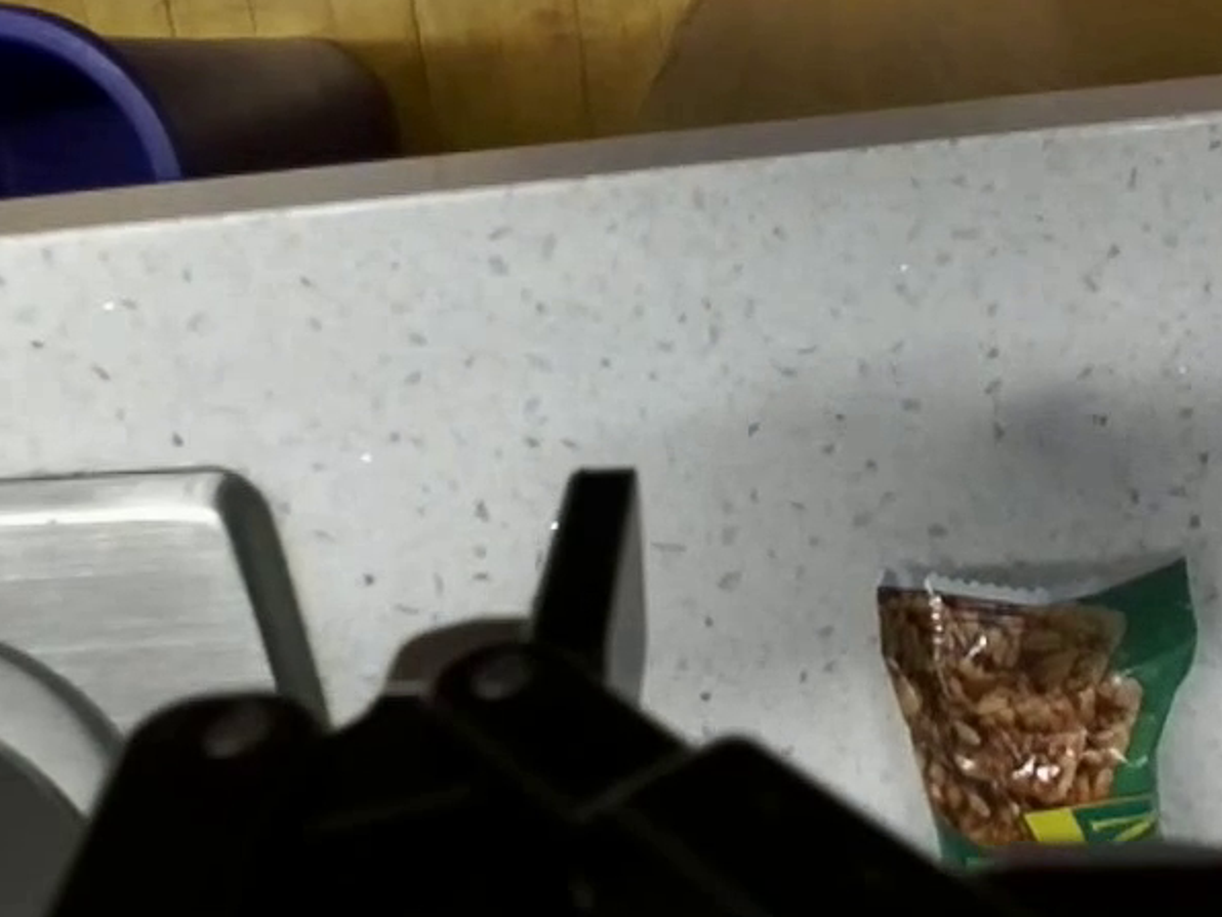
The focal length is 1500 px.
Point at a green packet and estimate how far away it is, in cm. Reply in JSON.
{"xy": [1036, 665], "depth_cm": 25.3}
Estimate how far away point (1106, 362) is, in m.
0.251
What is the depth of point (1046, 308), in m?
0.248
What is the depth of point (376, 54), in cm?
110.0
